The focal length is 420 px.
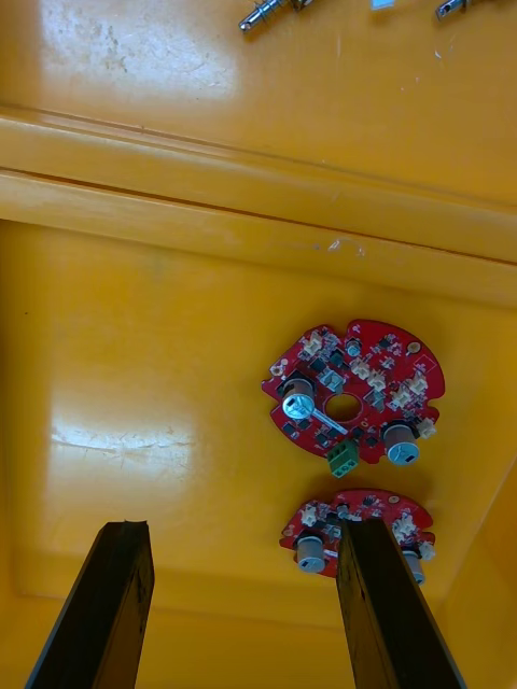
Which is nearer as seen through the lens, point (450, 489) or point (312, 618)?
point (450, 489)

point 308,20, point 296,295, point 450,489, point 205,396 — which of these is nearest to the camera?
point 308,20

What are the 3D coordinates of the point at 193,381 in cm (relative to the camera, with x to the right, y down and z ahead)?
(-3.0, 2.6, 23.2)

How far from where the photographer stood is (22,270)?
0.688 feet

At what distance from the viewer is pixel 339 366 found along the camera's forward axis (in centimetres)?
21.7

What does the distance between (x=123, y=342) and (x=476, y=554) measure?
26.1 cm

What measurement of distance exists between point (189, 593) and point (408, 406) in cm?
20.5

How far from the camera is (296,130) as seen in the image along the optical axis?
0.613 ft

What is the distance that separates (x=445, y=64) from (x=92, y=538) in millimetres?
328

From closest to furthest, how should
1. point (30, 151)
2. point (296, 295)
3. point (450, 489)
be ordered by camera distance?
point (30, 151) < point (296, 295) < point (450, 489)

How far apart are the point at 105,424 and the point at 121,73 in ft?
0.582

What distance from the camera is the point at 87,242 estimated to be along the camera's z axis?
0.205m

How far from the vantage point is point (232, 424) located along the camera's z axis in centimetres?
24.2

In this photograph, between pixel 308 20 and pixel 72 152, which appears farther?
pixel 308 20

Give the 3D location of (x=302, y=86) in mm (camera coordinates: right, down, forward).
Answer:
(23, -107, 181)

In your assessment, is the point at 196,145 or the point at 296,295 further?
the point at 296,295

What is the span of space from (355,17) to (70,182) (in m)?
0.135

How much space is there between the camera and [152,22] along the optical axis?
17.2cm

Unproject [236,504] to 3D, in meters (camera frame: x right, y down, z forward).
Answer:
(-0.007, 0.107, 0.264)

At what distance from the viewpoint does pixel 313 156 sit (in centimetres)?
19.1

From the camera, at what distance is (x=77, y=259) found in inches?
8.18

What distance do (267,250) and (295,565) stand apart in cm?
23.5

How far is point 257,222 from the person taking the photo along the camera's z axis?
138 mm
